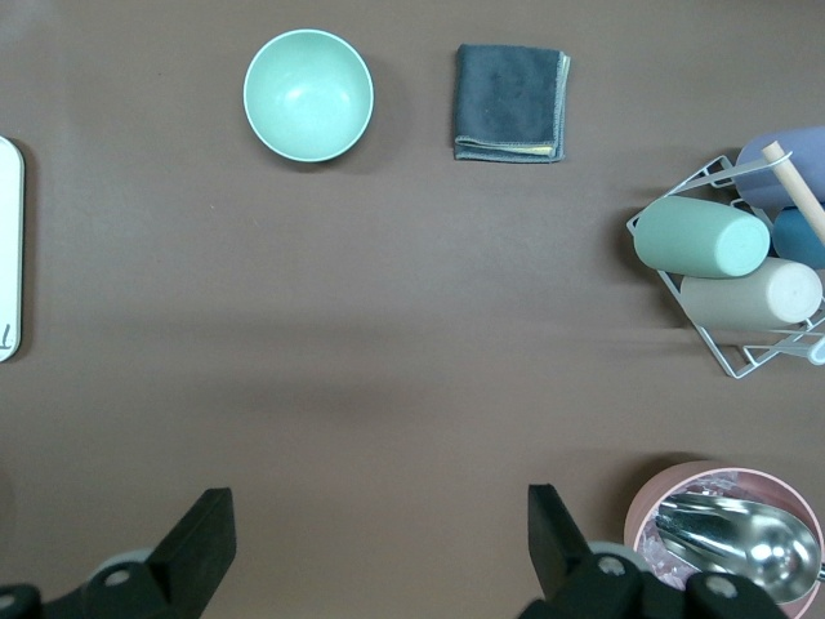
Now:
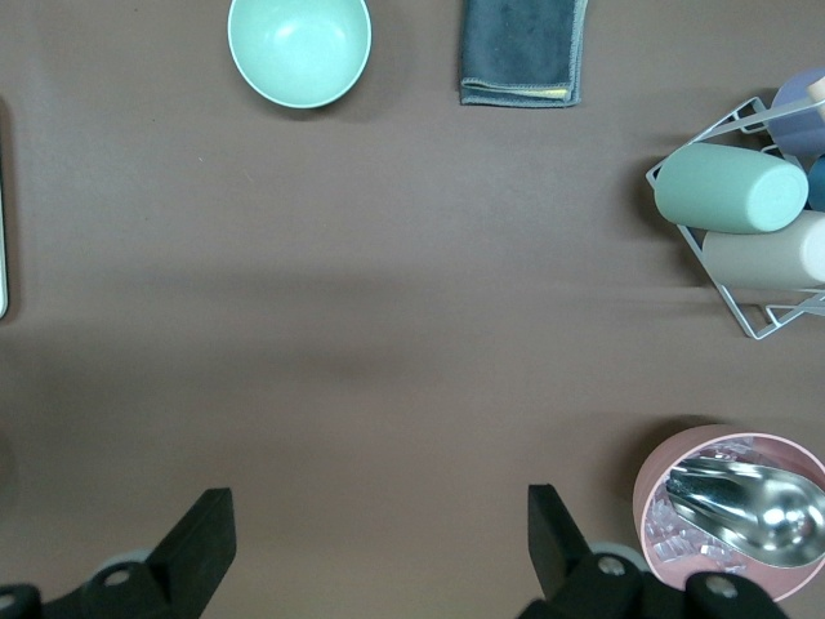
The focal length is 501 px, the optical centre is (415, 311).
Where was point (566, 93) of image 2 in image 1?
[551, 150]
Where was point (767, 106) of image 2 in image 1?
[733, 164]
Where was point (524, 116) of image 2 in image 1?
[513, 170]
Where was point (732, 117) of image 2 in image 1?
[703, 173]
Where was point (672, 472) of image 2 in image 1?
[661, 507]
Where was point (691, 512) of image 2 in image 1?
[682, 548]
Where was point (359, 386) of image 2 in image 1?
[357, 423]
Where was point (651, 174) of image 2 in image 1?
[631, 224]
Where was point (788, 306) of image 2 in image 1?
[764, 346]
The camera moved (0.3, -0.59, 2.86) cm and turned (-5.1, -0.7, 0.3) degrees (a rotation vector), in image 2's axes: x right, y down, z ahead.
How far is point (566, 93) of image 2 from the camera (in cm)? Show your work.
In image 1: (551, 150)
Lens distortion: small
Corrected for the turn = (551, 150) rotated by (5.1, 0.7, -0.3) degrees = (561, 98)
Parallax in x = 561 - 566 = -5 px, too small to triangulate
Estimated depth ≈ 50.6 cm
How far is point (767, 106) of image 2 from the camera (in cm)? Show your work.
In image 1: (733, 164)
Lens distortion: small
Corrected for the turn = (733, 164) rotated by (5.1, 0.7, -0.3) degrees = (751, 111)
Parallax in x = 751 - 767 = -16 px
Pixels from centre = 751 - 415 = 336 px
Depth = (focal length · move right - pixels from centre · move ahead) / parallax = (501 · 0.3 - 336 · 2.86) / (-16) = (150.3 - 960.96) / (-16) = -810.66 / (-16) = 50.7 cm
